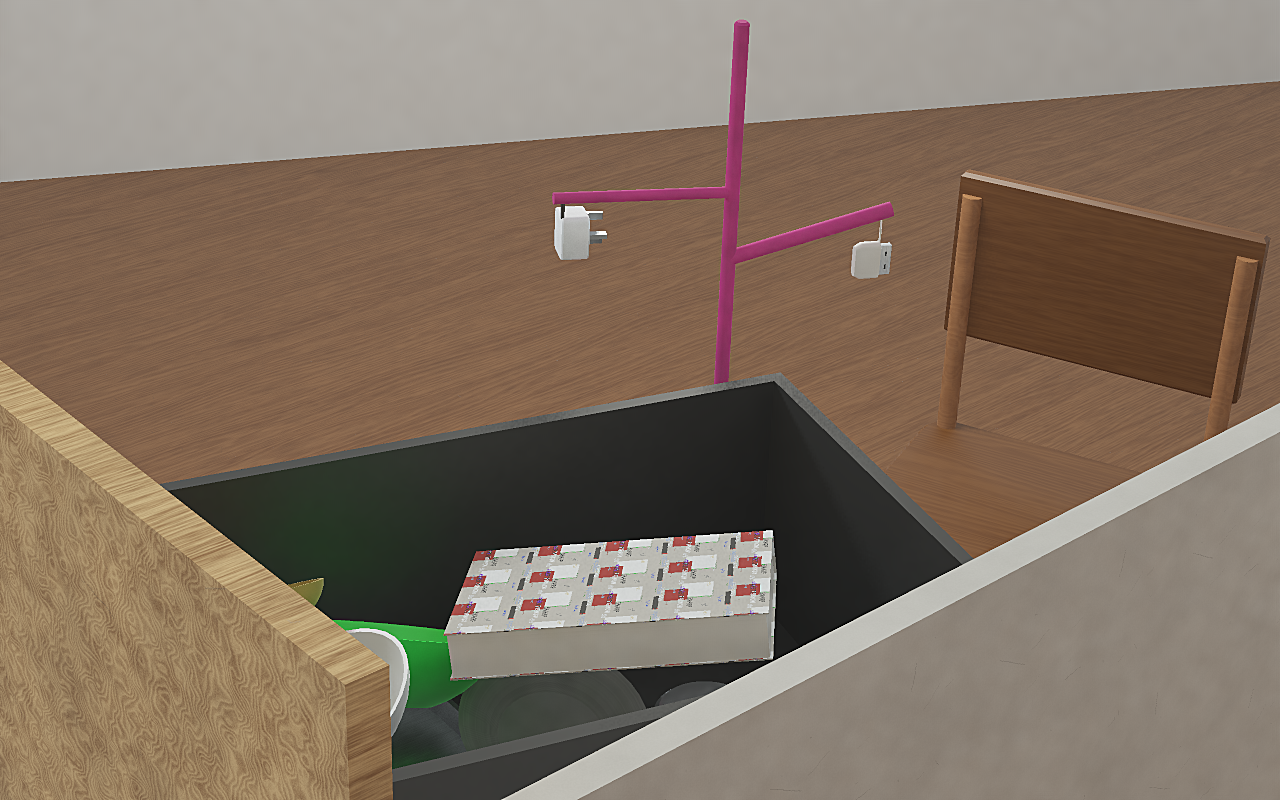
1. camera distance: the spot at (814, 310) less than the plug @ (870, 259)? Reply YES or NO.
NO
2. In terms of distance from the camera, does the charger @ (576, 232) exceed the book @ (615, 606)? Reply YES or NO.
YES
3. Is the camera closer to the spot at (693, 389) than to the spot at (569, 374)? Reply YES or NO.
YES
